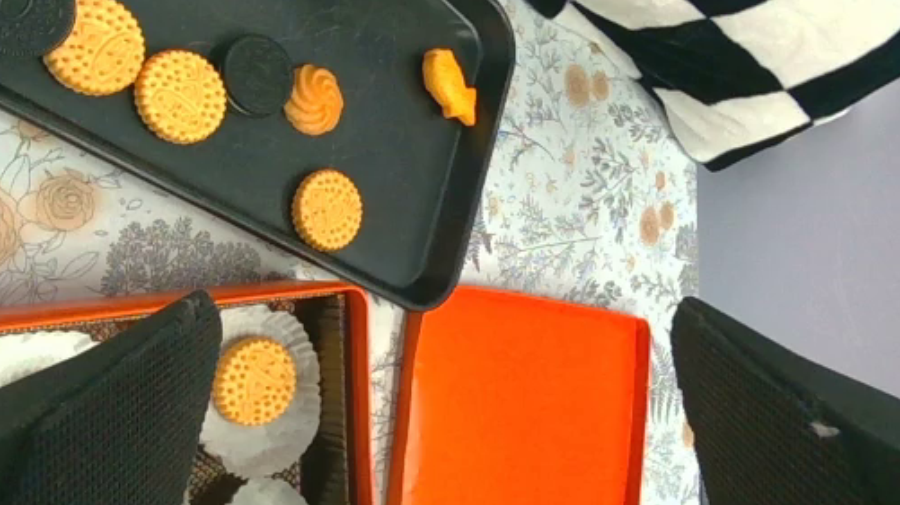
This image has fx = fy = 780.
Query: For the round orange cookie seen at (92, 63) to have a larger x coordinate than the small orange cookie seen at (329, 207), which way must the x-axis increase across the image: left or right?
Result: left
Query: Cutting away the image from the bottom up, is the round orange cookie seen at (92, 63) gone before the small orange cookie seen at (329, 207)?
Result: no
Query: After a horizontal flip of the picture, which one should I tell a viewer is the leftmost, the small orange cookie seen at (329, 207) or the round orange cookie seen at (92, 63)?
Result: the small orange cookie
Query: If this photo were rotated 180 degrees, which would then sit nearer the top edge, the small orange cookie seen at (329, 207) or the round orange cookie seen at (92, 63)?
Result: the small orange cookie
